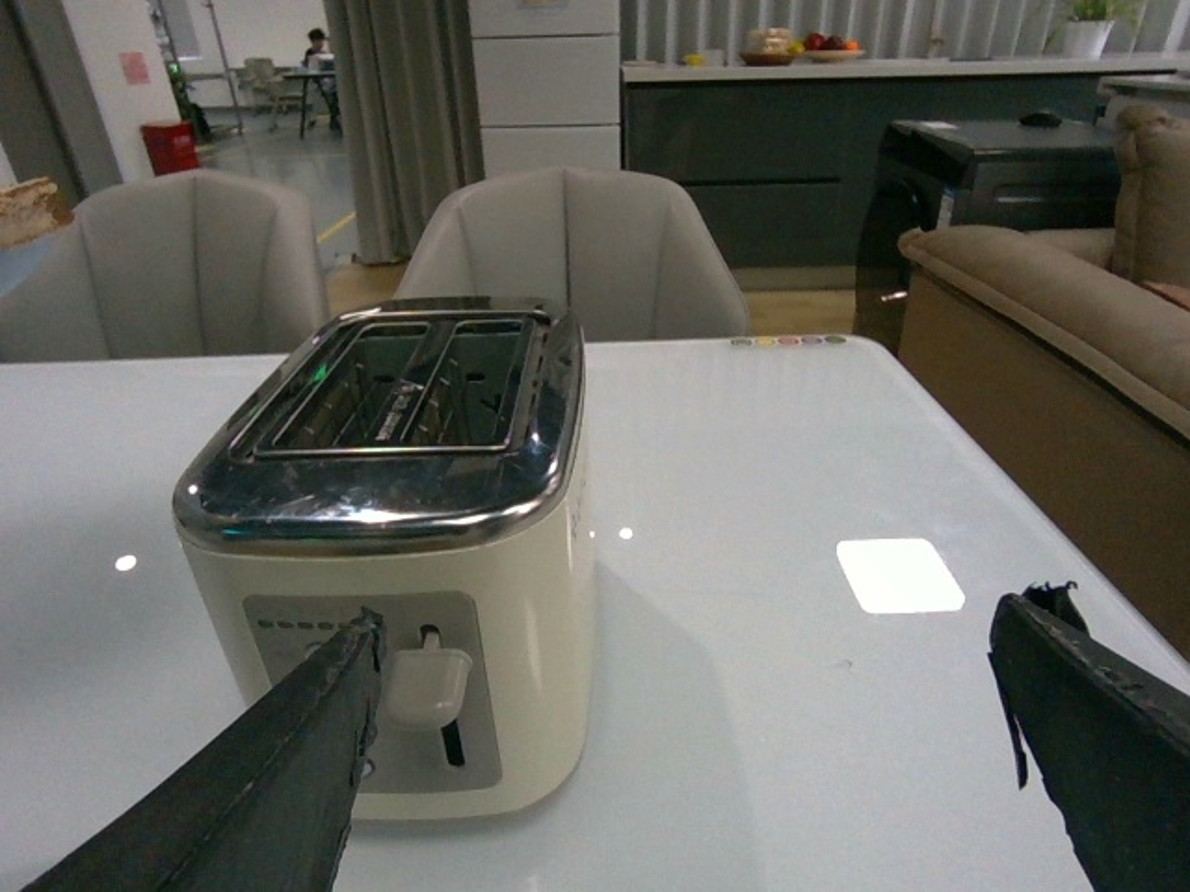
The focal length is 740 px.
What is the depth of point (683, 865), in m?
0.338
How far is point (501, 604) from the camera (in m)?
0.264
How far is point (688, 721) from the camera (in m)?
0.408
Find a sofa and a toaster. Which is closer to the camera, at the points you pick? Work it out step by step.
Sofa: pixel (1040, 354), depth ~ 123.1 cm
Toaster: pixel (398, 541), depth ~ 24.5 cm
Depths: 24.5 < 123.1
Answer: toaster
